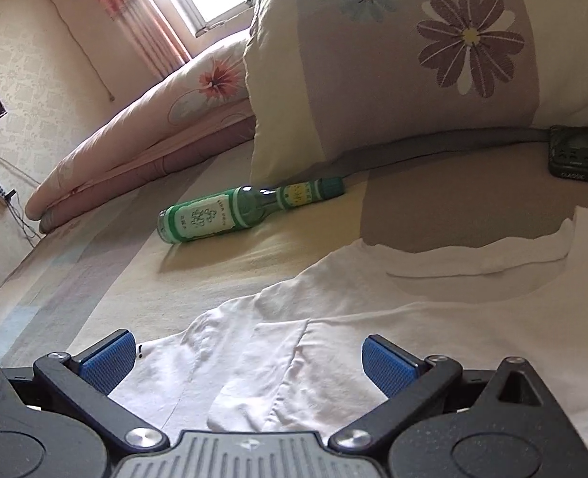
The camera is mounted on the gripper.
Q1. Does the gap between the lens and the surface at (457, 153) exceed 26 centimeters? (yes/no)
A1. yes

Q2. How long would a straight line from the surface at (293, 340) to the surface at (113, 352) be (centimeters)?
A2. 11.4 centimeters or so.

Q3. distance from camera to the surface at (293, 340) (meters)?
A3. Its depth is about 0.201 meters.

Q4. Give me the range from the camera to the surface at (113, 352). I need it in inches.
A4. 4.2 inches or so.

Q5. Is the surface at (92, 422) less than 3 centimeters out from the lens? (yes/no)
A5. no

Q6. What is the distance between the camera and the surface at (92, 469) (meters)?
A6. About 0.042 meters.

